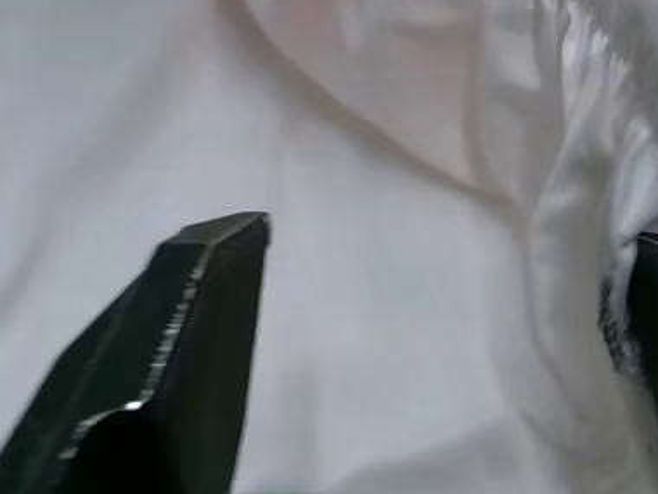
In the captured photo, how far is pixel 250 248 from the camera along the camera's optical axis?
0.087 meters

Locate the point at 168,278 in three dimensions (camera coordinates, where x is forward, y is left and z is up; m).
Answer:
(0.073, 0.016, -0.003)

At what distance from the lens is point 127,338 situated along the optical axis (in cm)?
6.6

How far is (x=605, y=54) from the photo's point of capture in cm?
11.0

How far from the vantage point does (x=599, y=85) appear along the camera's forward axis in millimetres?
121

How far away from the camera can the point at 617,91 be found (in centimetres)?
10.4

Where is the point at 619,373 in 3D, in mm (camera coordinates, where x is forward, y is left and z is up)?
(90, -39, -17)

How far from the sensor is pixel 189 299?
0.227 ft

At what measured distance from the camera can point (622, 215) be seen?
9.1cm

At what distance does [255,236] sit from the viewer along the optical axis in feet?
0.293

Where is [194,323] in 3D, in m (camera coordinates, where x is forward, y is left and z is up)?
(0.067, 0.013, -0.007)

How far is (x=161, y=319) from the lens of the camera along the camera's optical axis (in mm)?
67

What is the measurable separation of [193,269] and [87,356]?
0.014 meters

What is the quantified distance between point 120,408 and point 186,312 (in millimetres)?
11
